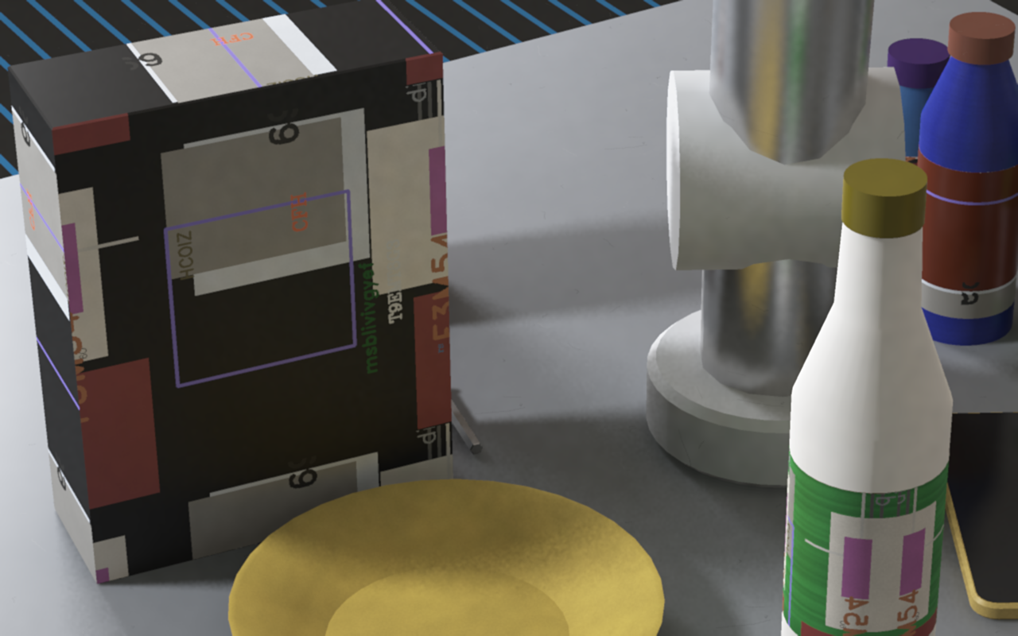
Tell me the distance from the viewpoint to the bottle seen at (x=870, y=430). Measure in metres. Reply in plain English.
The camera is 1.07 m from the bottle seen at (x=870, y=430).

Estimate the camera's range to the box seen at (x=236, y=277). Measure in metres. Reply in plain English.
The depth is 1.20 m.

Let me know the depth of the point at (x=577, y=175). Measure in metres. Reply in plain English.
It's 1.56 m away.

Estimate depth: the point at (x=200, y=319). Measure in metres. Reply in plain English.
Looks like 1.20 m.

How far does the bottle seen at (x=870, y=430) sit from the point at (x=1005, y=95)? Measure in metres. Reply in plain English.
~0.32 m

